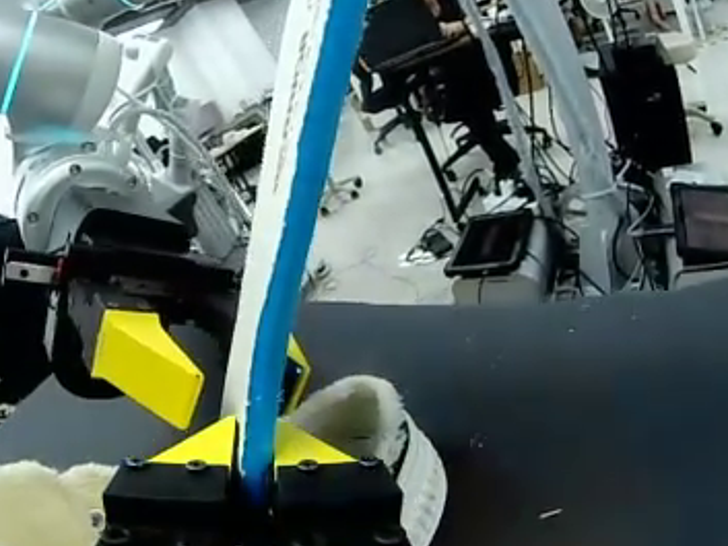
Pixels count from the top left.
Q: Looking at this photo, what's the depth of the insole near [304, 153], in centimetres?
A: 8 centimetres
Q: Looking at this photo, what's the depth of the spot at pixel [493, 137], in centimetres?
A: 186 centimetres
Q: Looking at this photo, what's the depth of the spot at pixel [380, 423], in centimetres?
A: 17 centimetres
Q: Looking at this photo, what's the depth of the spot at pixel [128, 71], in centimetres?
A: 118 centimetres
Q: Looking at this photo, what's the depth of the spot at pixel [75, 217], in centimetres?
A: 20 centimetres
Q: Looking at this photo, what's the depth of the spot at pixel [605, 291], in centimetres?
A: 100 centimetres
Q: I need to know which of the spot at pixel [411, 58] and the spot at pixel [199, 85] is farther from the camera.
A: the spot at pixel [199, 85]
Q: How much is the distance from the insole near [304, 153] to the spot at pixel [75, 217], in centimetres?
A: 19 centimetres
